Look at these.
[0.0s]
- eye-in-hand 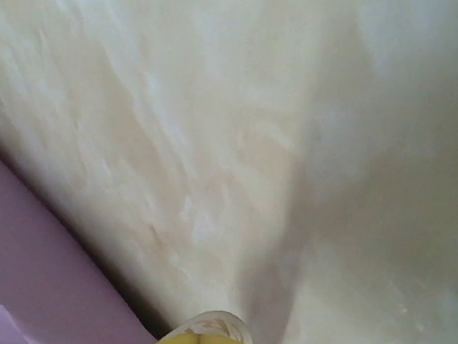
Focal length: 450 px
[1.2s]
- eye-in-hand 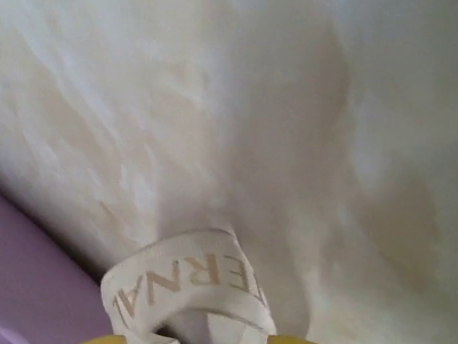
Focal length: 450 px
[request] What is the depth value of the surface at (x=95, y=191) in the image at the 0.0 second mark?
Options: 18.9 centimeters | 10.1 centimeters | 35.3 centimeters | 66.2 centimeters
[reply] 18.9 centimeters
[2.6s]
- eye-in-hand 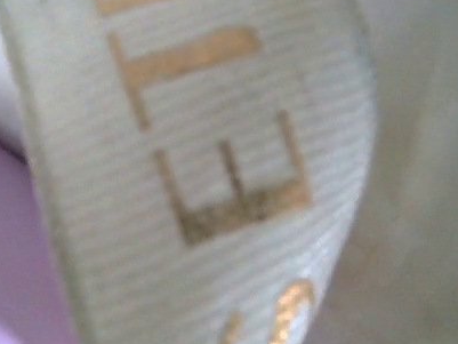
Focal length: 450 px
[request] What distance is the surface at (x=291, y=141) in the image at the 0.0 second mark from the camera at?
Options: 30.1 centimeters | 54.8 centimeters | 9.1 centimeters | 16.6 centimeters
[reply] 9.1 centimeters
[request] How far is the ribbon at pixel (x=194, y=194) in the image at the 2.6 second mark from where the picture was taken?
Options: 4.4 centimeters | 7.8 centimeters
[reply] 4.4 centimeters
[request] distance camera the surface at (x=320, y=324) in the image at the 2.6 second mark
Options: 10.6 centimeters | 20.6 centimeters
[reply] 10.6 centimeters
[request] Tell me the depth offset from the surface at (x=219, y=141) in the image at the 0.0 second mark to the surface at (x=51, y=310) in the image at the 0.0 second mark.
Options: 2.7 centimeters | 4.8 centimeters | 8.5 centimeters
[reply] 8.5 centimeters
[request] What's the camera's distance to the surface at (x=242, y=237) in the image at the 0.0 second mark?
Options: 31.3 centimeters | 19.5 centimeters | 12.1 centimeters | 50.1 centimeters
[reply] 12.1 centimeters
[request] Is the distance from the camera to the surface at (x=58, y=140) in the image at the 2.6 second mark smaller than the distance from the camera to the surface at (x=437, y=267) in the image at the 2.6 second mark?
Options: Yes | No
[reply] Yes
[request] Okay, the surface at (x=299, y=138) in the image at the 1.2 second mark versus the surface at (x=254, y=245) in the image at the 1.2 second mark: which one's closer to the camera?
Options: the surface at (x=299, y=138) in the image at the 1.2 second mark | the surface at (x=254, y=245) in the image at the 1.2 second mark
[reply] the surface at (x=299, y=138) in the image at the 1.2 second mark
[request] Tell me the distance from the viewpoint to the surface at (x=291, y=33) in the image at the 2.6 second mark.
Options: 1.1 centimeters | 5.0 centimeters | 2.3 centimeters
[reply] 5.0 centimeters
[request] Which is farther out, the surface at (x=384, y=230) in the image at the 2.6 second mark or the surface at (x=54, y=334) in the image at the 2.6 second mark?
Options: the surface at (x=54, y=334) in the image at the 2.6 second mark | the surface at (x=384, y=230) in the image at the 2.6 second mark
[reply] the surface at (x=54, y=334) in the image at the 2.6 second mark
